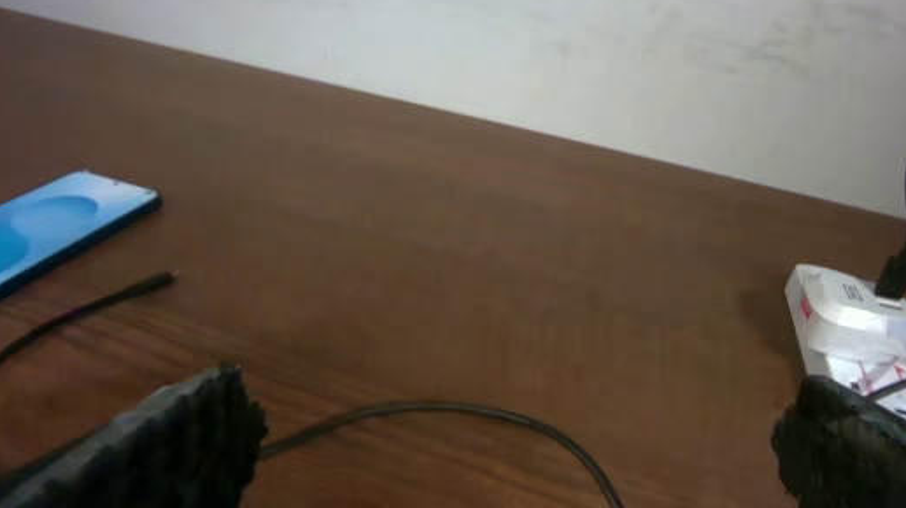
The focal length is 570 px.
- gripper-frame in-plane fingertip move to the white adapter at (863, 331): Right: 20 cm; down: 14 cm
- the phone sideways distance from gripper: Left: 31 cm
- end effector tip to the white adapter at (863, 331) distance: 31 cm
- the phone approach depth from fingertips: 25 cm
